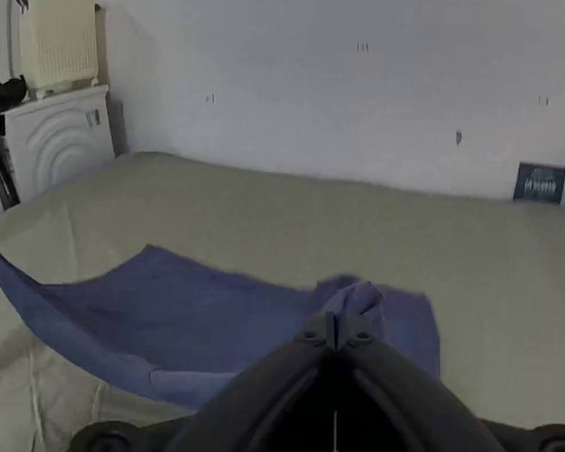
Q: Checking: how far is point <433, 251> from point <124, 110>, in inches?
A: Roughly 64.3 inches in a straight line.
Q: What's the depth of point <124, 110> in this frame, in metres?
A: About 1.584 metres from the camera.
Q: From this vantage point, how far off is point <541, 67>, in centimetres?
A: That's 70.1 centimetres.
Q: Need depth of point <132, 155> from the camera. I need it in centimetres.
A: 150.7 centimetres, roughly.
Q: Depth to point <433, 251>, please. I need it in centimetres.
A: 70.0 centimetres.
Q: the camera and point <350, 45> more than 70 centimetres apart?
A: Yes.
